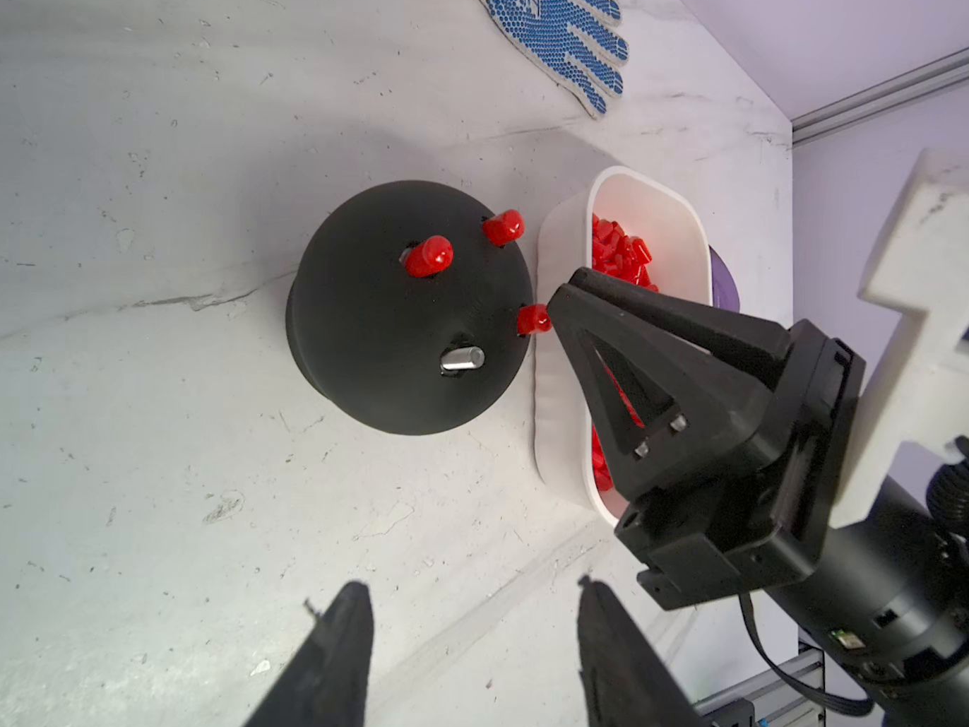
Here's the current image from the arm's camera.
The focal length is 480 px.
Operator check: the white oblong plastic tray located at <628, 199> left or right of TCP?

right

Tell me the distance from the viewpoint to the white oblong plastic tray located at <628, 199>. Answer in cm. Number only.

39.7

